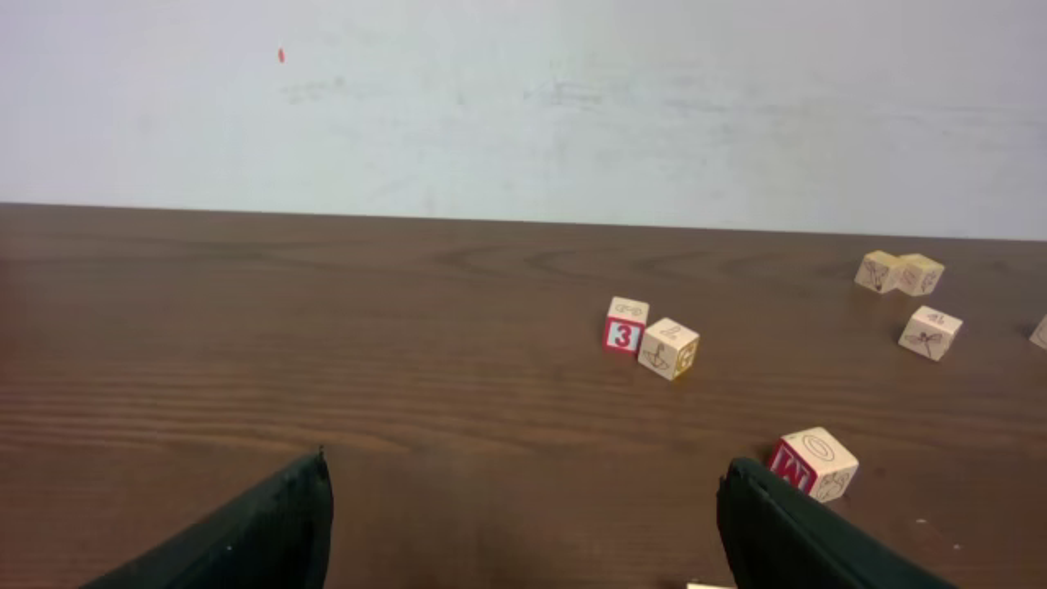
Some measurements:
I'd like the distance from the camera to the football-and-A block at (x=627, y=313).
40 centimetres

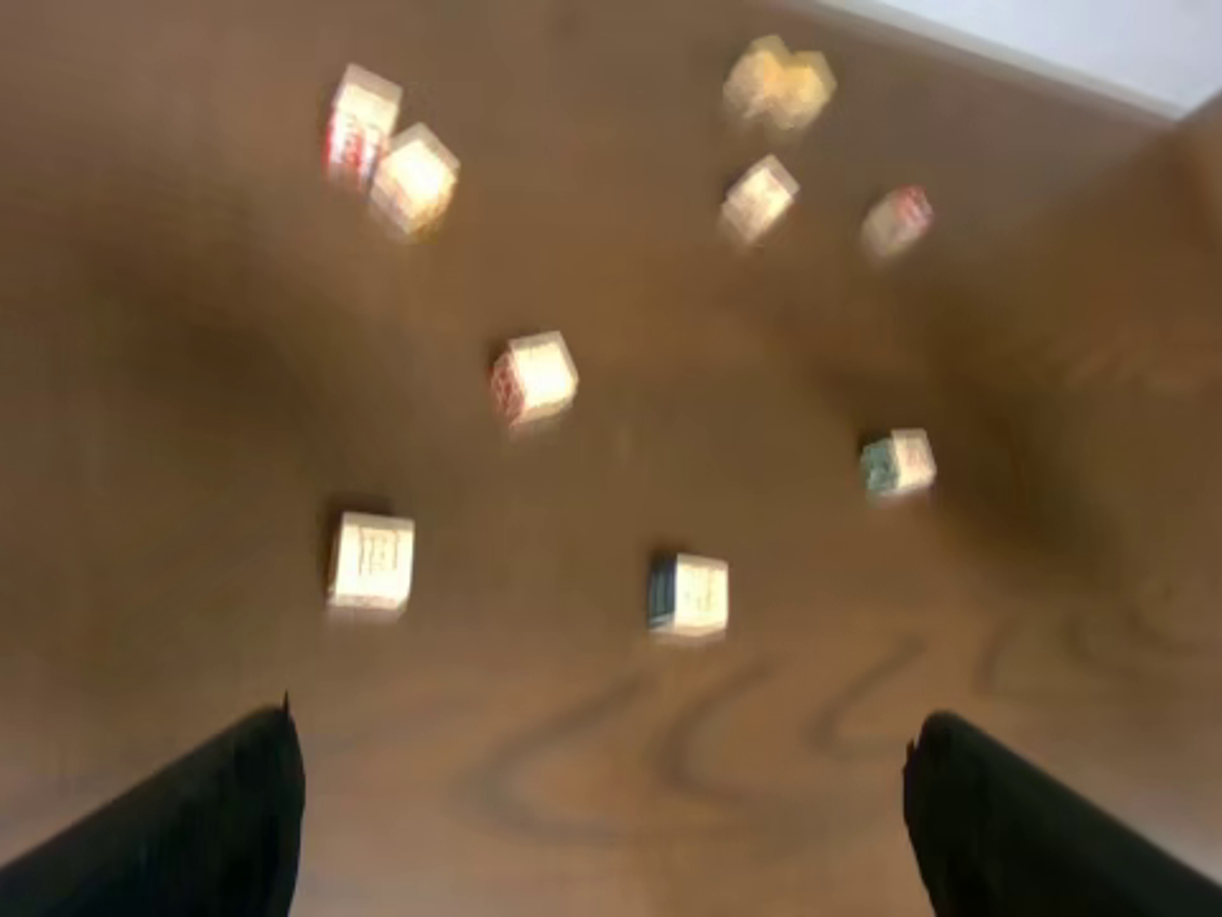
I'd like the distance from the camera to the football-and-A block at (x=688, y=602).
42 centimetres

